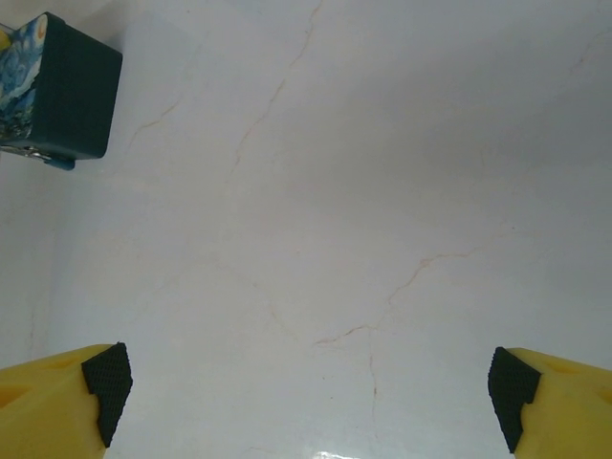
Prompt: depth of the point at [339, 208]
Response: That's 23 cm.

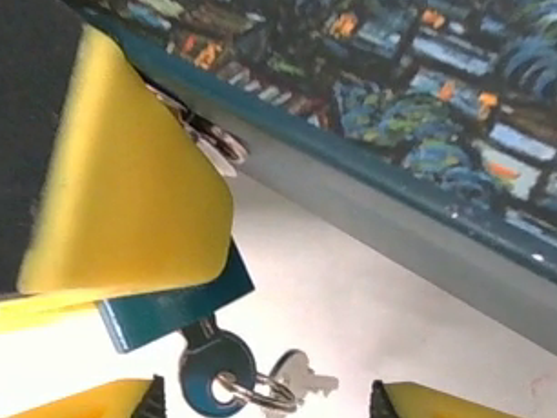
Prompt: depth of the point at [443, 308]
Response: That's 16 cm.

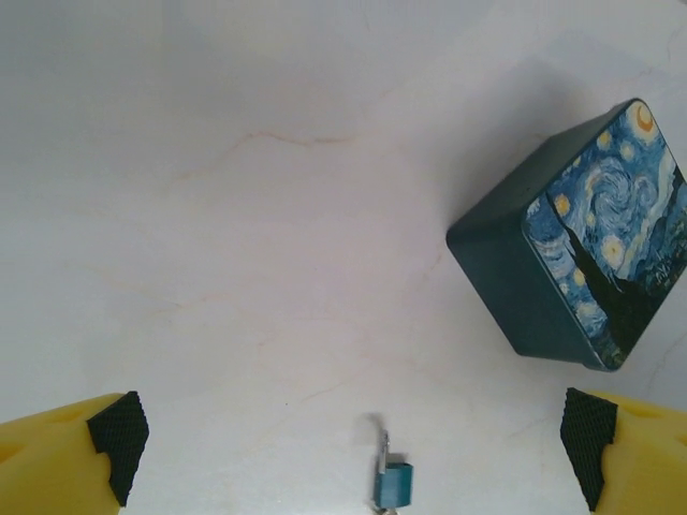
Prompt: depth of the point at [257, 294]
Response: That's 25 cm.

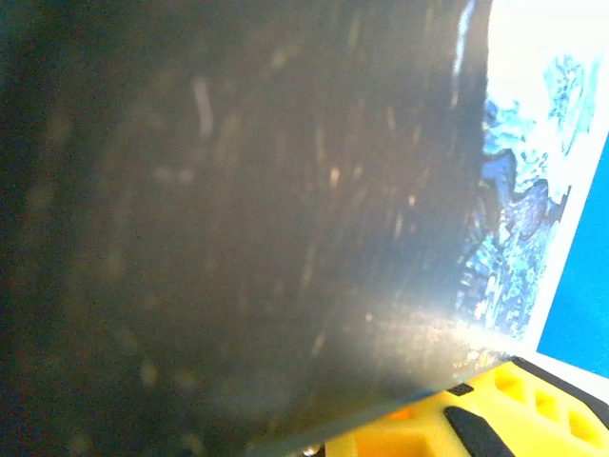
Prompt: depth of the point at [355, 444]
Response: That's 6 cm.

